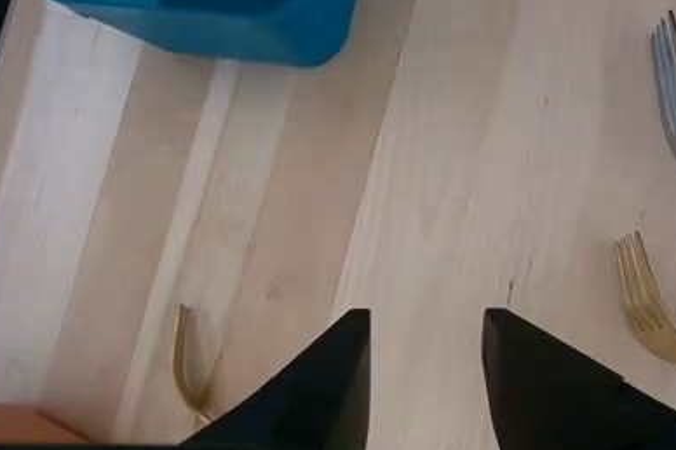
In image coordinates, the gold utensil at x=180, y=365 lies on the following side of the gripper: left.
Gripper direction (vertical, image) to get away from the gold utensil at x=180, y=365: up.
